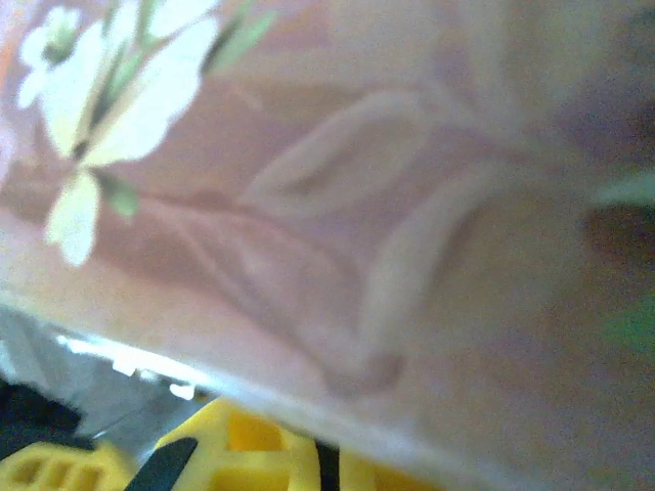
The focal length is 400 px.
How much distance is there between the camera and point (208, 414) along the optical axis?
0.228ft

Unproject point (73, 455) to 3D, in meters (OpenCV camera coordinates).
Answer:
(-0.109, 0.090, 0.168)

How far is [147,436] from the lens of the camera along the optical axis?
0.298m

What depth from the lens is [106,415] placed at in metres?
0.346

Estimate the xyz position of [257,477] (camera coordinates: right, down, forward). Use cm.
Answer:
(-1.0, 3.3, 5.6)

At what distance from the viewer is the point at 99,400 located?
14.00 inches

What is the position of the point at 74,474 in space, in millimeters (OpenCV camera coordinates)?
(-107, 96, 164)

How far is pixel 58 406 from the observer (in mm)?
217

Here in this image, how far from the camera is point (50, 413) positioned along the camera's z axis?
0.211 meters

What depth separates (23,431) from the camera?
0.168 meters

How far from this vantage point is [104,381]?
1.142 feet

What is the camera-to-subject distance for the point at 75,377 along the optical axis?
1.287ft
